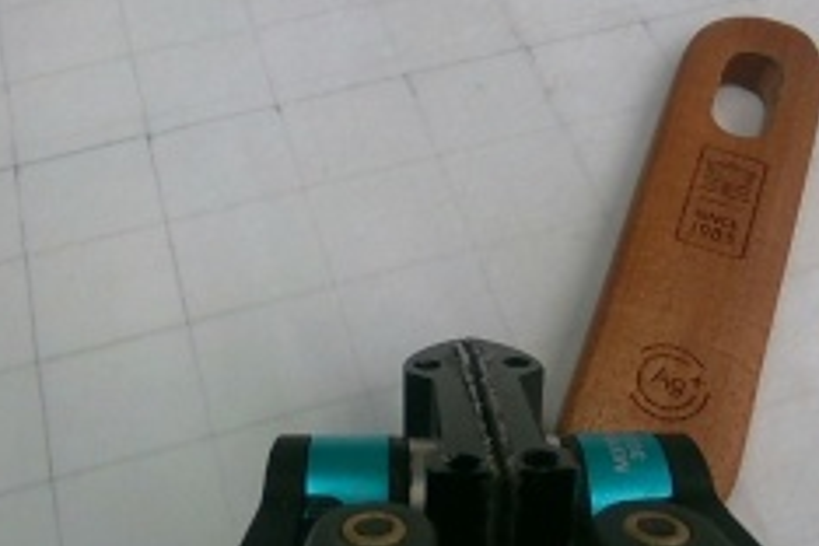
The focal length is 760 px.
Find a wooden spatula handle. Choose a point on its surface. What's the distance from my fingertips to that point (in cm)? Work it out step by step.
Where the fingertips would meet: at (448, 425), depth ≈ 11.2 cm
Wooden spatula handle: at (684, 313), depth ≈ 11.2 cm
Forward = object depth − fingertip depth = 11.2 − 11.2 = 0.0 cm
Right of the fingertips ≈ 3.5 cm
Down from the fingertips ≈ -1.6 cm
Straight-line distance = √(forward² + right² + down²) = √(0.0² + 3.5² + (-1.6)²) = 3.8 cm
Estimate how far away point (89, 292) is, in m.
0.121
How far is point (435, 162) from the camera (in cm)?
13.0
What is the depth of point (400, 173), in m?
0.129
